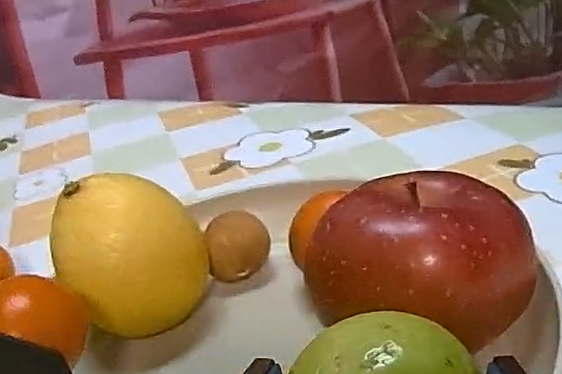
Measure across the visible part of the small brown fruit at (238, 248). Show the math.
True size ≈ 2.7 cm
Edges: (232, 211), (244, 278)
Size in pixels = √((244 − 232)² + (278 − 211)²) = 68 px
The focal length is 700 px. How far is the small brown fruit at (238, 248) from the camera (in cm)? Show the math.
Depth = focal length × true size ÷ size in pixels = 700 × 2.7 ÷ 68 = 27.8 cm
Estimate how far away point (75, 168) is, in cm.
42.5
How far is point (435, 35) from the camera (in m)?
1.056
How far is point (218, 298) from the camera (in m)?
0.265
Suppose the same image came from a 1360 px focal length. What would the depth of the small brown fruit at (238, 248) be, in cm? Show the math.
Depth = focal length × true size ÷ size in pixels = 1360 × 2.7 ÷ 68 = 54.0 cm
